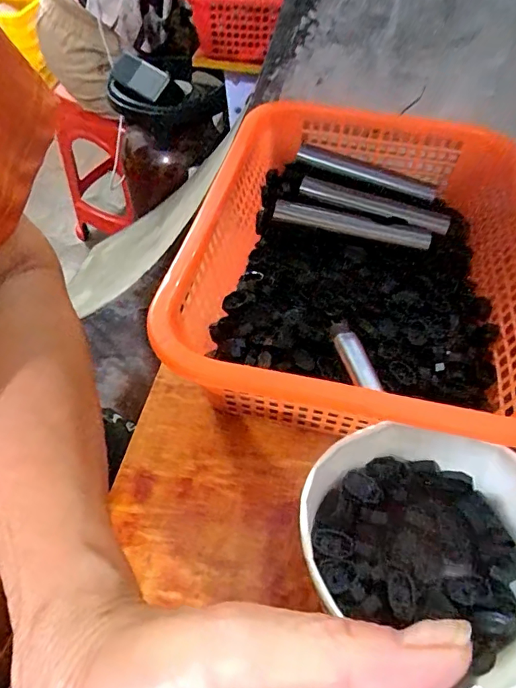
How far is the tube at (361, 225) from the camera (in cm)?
43.9
